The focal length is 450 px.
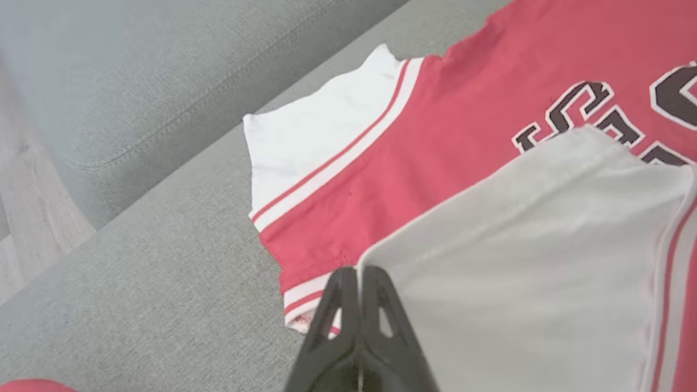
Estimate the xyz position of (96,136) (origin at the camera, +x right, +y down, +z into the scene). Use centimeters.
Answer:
(-27.2, -6.3, 49.4)

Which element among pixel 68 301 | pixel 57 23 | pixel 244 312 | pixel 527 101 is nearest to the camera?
pixel 244 312

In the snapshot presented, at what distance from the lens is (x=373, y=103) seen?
32.2cm

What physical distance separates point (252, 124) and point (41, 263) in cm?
84.3

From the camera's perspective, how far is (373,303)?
0.09 metres

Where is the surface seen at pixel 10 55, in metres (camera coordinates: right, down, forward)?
(-0.553, -0.230, 0.750)

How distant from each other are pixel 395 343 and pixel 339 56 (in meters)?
0.36

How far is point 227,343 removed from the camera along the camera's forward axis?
0.24m

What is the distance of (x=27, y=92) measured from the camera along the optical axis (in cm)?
64.0

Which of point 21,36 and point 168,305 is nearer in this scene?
point 168,305

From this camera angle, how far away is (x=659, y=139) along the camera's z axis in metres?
0.23

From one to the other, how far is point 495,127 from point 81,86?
1.642 ft

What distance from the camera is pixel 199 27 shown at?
0.54 m

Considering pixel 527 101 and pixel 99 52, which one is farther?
pixel 99 52

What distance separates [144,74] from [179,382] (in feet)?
1.30

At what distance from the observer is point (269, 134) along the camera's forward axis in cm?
35.0

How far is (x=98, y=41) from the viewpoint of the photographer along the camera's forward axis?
59.6 centimetres

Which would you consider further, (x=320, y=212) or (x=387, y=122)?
(x=387, y=122)

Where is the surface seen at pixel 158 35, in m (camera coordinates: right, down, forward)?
(-0.225, -0.190, 0.553)

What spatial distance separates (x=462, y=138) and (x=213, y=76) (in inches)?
13.15

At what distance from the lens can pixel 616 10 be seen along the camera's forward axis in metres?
0.30

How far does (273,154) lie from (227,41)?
254mm

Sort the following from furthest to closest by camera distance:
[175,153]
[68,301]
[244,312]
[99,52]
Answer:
[99,52] → [175,153] → [68,301] → [244,312]
